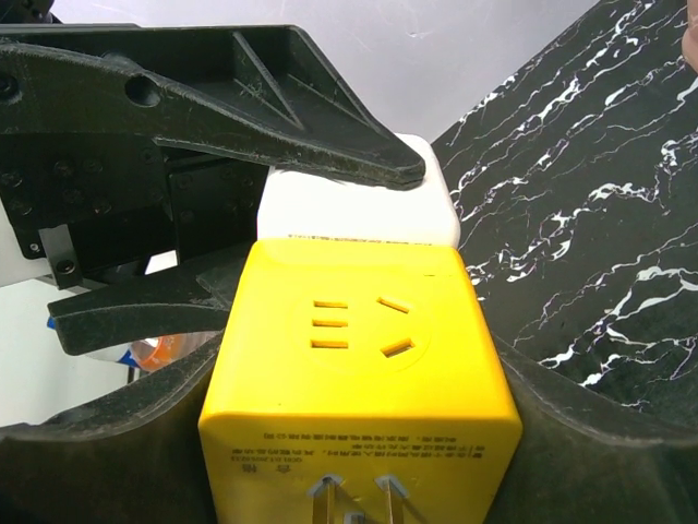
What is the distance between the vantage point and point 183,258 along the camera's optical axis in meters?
0.197

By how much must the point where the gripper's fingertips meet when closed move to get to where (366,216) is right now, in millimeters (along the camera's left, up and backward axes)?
(-2, 33, 21)

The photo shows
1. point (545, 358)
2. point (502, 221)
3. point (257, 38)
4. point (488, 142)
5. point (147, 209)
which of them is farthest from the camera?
point (488, 142)

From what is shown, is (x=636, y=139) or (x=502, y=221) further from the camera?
(x=502, y=221)

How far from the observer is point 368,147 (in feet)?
0.452

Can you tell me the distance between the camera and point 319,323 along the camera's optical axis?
10.2cm

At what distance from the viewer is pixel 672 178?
0.451m

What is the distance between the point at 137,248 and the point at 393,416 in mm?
149

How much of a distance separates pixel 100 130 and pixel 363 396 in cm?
10.6

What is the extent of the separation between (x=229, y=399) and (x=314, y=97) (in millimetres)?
110

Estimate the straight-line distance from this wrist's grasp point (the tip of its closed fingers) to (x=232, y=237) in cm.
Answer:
8.4

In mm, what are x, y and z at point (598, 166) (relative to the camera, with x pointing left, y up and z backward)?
(-274, 105, -509)

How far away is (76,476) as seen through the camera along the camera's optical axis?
0.054 m

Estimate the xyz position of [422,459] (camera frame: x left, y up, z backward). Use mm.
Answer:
(-14, -38, -89)

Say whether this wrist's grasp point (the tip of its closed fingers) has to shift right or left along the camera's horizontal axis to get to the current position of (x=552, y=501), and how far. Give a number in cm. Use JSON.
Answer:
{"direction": "right", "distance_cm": 2.9}

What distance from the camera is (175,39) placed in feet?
0.485

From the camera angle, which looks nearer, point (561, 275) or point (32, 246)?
point (32, 246)

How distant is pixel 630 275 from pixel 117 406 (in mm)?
475

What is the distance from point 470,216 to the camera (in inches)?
23.60

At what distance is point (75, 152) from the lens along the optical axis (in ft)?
0.500

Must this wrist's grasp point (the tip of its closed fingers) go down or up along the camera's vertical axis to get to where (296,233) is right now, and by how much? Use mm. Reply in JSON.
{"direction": "up", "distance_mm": 28}

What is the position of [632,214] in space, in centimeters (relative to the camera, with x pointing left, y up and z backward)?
(-28.4, 4.8, -46.3)

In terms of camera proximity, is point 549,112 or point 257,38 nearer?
point 257,38

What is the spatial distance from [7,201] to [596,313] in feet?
1.513

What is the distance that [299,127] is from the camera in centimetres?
14.0

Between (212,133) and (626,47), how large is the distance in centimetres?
59.5

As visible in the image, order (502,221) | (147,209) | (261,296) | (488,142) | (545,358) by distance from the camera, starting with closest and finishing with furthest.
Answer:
(261,296) → (147,209) → (545,358) → (502,221) → (488,142)
